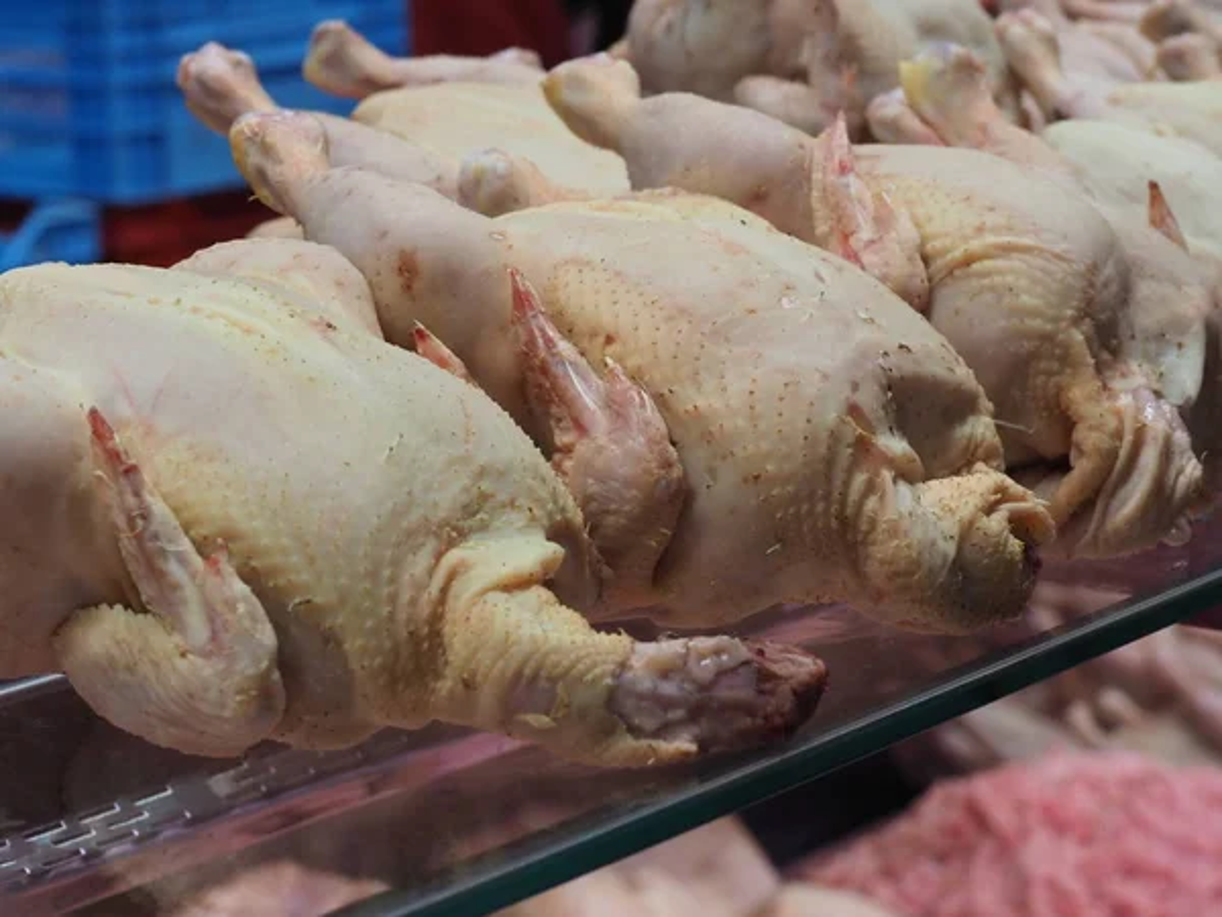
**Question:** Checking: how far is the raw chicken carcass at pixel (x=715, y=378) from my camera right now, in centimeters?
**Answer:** ~87.9 cm

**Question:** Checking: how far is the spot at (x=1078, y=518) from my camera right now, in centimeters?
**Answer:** ~99.4 cm

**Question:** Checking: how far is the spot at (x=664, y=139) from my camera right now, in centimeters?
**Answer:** ~103.0 cm

